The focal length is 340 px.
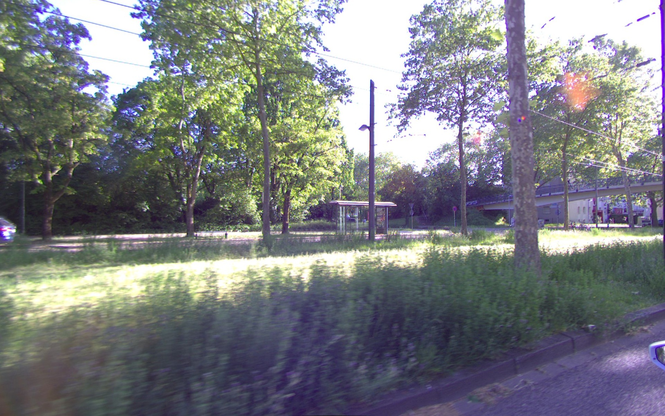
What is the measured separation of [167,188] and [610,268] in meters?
26.7

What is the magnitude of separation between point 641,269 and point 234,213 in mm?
29006

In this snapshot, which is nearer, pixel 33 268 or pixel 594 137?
pixel 33 268

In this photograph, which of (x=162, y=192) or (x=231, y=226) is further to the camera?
(x=231, y=226)

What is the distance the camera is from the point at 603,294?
5.02 m

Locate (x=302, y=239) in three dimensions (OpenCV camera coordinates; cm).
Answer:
(-134, 116, 1416)

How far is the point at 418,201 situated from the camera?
53886 mm

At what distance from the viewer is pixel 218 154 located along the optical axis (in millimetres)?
27559

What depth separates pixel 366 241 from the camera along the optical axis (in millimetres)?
15410

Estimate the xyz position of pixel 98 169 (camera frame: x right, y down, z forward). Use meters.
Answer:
(-20.87, -3.45, 30.06)

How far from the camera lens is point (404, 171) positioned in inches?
2030

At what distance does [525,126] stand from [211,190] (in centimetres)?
3490

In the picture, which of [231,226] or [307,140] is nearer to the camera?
[307,140]

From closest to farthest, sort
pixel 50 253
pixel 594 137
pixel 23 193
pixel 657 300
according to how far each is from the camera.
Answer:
pixel 657 300, pixel 50 253, pixel 23 193, pixel 594 137

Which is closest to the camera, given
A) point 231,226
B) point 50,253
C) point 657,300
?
point 657,300

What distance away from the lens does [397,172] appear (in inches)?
2217

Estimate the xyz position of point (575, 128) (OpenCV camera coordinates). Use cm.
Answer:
(2061, -677, 2919)

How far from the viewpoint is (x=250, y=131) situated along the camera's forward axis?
23053mm

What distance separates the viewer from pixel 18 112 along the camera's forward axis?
19.5m

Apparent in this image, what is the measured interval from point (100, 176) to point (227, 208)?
9.97 meters

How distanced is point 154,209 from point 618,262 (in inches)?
1132

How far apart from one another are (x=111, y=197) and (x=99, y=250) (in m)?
20.0

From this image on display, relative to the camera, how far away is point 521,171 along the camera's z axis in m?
5.10
